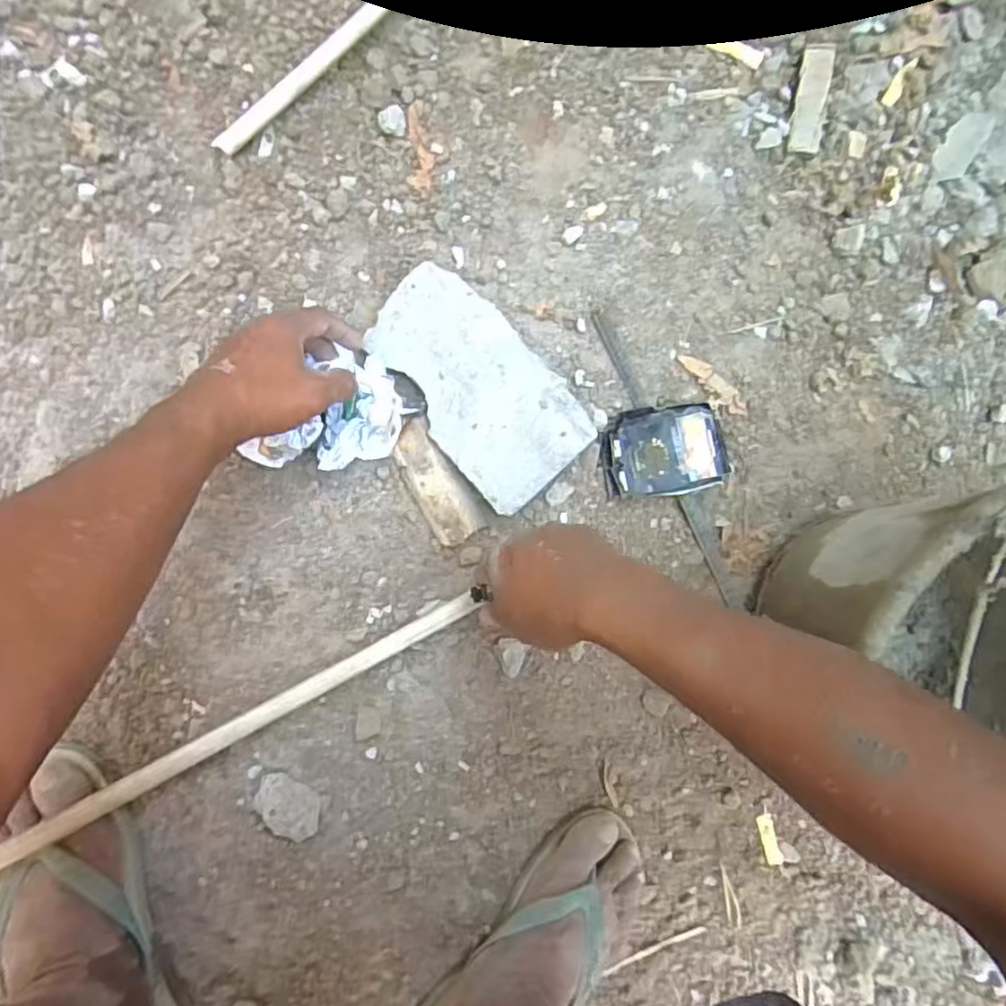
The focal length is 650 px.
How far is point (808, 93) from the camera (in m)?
0.62
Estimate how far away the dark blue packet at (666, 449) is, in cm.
58.9
